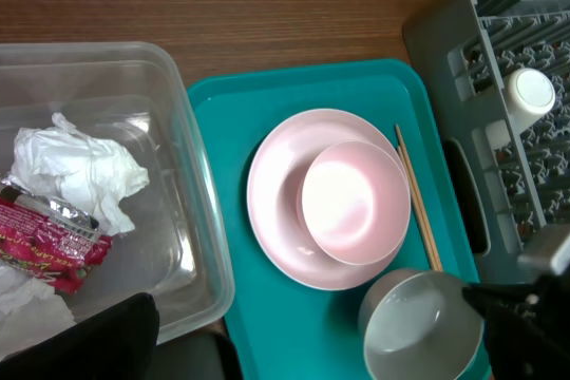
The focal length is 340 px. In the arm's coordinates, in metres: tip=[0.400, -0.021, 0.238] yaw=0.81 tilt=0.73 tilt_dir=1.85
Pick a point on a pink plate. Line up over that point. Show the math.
Pink plate: at (318, 128)
Going straight down, the gripper lands at: (230, 272)
Offset right in the image ≈ 0.099 m
Offset up in the image ≈ 0.140 m
Image right, in the arm's axes = (cos(yaw), sin(yaw)) = (cos(0.81), sin(0.81)) = (0.689, 0.724)
Image up, in the arm's axes = (-sin(yaw), cos(yaw)) = (-0.724, 0.689)
Move = offset right × image right + offset up × image up = 0.099 × (0.689, 0.724) + 0.140 × (-0.724, 0.689) = (-0.033, 0.168) m
Target = tip + move = (0.400, -0.021) + (-0.033, 0.168) = (0.367, 0.147) m
Distance to move = √((-0.033)² + 0.168²) = 0.171 m
Already lined up (within 0.02 m)? 0.171 ≥ 0.02, so no
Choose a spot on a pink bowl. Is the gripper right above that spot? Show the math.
Pink bowl: at (356, 196)
Going straight down, the gripper lands at: (230, 272)
Offset right in the image ≈ 0.148 m
Offset up in the image ≈ 0.071 m
Image right, in the arm's axes = (cos(yaw), sin(yaw)) = (cos(0.81), sin(0.81)) = (0.689, 0.724)
Image up, in the arm's axes = (-sin(yaw), cos(yaw)) = (-0.724, 0.689)
Move = offset right × image right + offset up × image up = 0.148 × (0.689, 0.724) + 0.071 × (-0.724, 0.689) = (0.051, 0.156) m
Target = tip + move = (0.400, -0.021) + (0.051, 0.156) = (0.451, 0.135) m
Distance to move = √(0.051² + 0.156²) = 0.164 m
Lined up (within 0.02 m)? 0.164 ≥ 0.02, so no
